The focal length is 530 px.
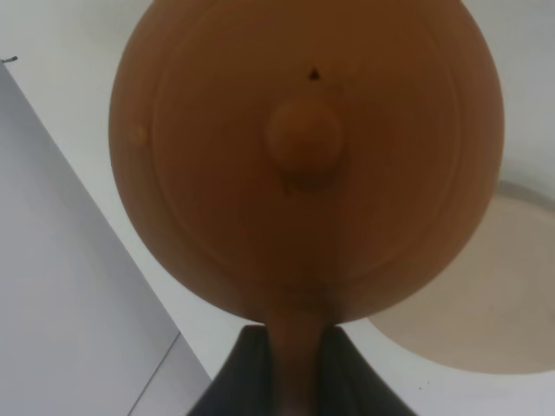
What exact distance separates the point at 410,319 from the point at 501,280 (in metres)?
0.05

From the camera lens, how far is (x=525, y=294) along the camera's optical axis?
0.731ft

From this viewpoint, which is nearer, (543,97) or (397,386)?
(543,97)

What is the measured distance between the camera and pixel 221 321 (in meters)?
0.30

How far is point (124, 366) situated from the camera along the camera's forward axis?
297mm

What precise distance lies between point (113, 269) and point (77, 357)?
49mm

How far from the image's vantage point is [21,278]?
26.1cm

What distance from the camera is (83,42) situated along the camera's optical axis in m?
0.21

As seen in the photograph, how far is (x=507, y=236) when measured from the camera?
0.684 ft

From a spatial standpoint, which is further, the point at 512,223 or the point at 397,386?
the point at 397,386

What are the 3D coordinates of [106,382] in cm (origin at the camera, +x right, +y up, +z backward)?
(-9.2, -9.5, -28.7)

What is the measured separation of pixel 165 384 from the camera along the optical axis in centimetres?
31.4

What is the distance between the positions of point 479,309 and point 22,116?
23.4 cm

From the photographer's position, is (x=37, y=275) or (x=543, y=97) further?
(x=37, y=275)

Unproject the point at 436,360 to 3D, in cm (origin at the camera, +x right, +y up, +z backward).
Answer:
(8.1, -7.8, -26.8)

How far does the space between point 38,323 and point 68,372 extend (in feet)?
0.10

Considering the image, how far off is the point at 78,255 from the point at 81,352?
5.1 centimetres

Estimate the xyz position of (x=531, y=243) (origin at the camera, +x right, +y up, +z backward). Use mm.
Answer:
(99, -14, -207)

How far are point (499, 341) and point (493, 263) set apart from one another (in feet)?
0.16

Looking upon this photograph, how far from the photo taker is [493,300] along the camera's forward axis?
23.1 centimetres

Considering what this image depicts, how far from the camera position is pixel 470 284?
23.0cm
